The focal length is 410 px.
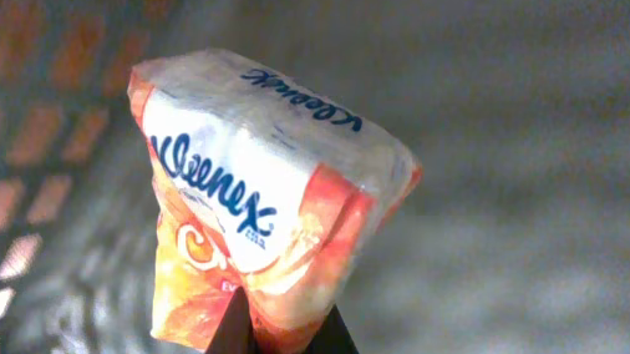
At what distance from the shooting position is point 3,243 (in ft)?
0.553

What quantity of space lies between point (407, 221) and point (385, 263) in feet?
0.067

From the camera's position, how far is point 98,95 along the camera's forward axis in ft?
0.533

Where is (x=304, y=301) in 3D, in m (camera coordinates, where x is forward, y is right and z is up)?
(0.071, -0.002, -0.022)

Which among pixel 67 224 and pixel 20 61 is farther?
pixel 67 224

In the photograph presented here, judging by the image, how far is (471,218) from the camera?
162mm

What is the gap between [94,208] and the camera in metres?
0.192

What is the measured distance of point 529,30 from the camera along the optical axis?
150 mm

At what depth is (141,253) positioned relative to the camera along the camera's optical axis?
0.632 ft

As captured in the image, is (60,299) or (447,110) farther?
(60,299)

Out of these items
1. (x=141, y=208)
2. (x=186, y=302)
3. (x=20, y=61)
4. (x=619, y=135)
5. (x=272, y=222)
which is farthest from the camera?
(x=141, y=208)

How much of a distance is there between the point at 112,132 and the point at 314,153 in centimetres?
14.6

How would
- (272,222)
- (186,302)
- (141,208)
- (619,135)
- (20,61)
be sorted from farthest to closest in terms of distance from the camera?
1. (141,208)
2. (619,135)
3. (20,61)
4. (186,302)
5. (272,222)

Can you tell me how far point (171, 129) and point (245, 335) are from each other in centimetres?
4.3

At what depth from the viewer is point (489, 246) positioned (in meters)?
0.162

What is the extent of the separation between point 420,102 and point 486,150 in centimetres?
3.1

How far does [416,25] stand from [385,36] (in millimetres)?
12

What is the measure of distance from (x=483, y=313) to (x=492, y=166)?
2.31 inches

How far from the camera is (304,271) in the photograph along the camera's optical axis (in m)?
0.070

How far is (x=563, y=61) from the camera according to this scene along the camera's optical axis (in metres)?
0.149

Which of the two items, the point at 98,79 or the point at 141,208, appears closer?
the point at 98,79

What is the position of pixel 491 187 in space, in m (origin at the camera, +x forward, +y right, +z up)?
(0.160, 0.067, -0.004)

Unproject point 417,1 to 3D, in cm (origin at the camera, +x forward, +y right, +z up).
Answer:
(15.5, 3.9, 6.7)
